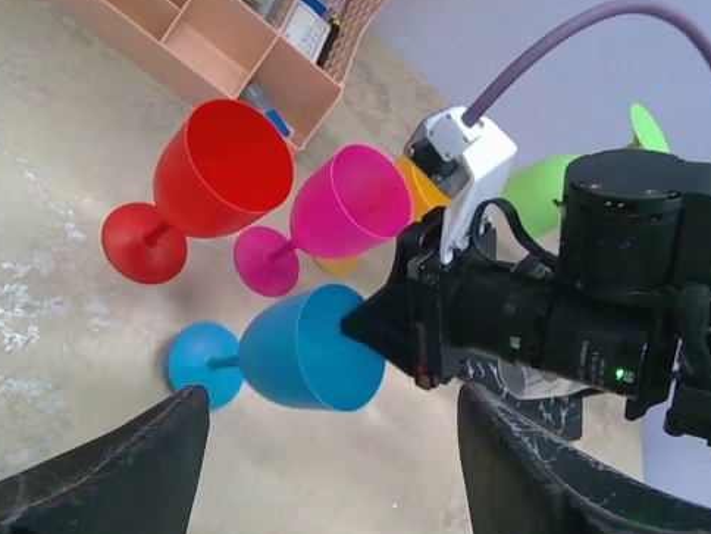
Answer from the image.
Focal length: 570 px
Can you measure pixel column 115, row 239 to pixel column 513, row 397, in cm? Roughly 51.7 centimetres.
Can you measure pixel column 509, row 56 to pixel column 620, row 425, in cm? Roughly 61.0 centimetres.
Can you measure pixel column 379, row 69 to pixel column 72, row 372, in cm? Roughly 57.5 centimetres.
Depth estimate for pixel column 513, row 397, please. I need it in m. Around 0.734 metres.
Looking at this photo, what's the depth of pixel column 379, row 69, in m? Its depth is about 0.810 metres.
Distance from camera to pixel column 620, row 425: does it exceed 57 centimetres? yes
